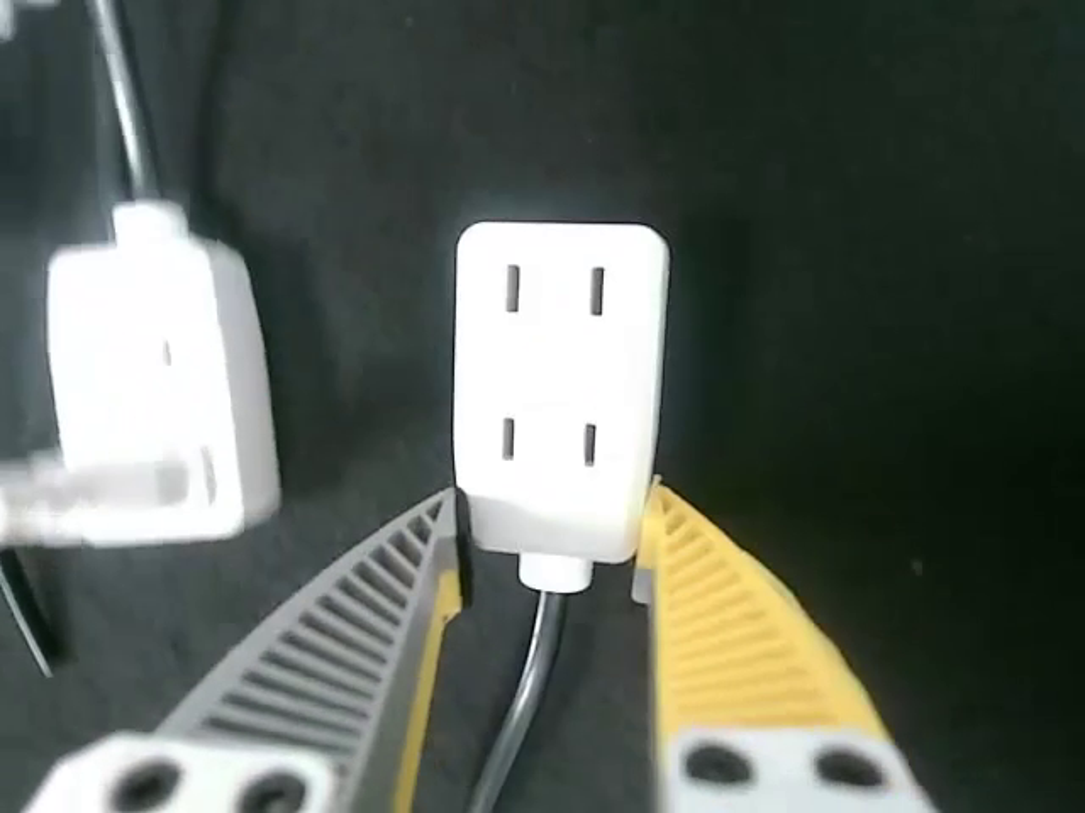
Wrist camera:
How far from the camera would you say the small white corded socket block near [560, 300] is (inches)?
approx. 4 in
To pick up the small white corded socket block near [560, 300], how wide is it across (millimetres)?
approx. 30 mm
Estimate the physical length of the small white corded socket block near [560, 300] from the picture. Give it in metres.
approx. 0.05 m
